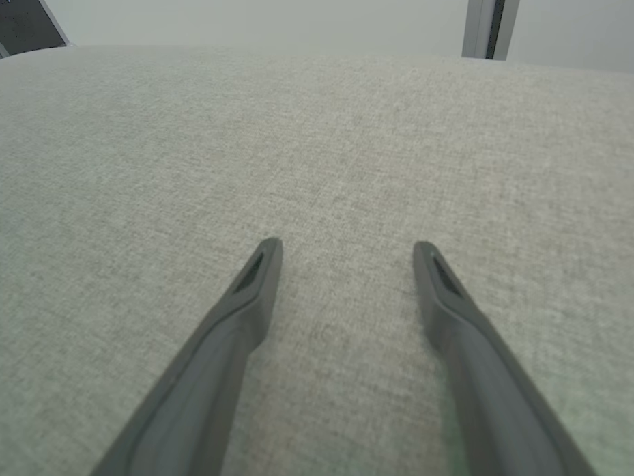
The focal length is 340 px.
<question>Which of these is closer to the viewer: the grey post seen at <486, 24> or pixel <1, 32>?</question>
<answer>The grey post seen at <486, 24></answer>
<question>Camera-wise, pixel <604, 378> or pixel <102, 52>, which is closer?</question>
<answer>Pixel <604, 378></answer>
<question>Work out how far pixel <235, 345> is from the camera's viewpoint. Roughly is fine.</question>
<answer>77 mm</answer>
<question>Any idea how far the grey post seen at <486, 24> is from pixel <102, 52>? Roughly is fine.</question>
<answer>473 mm</answer>
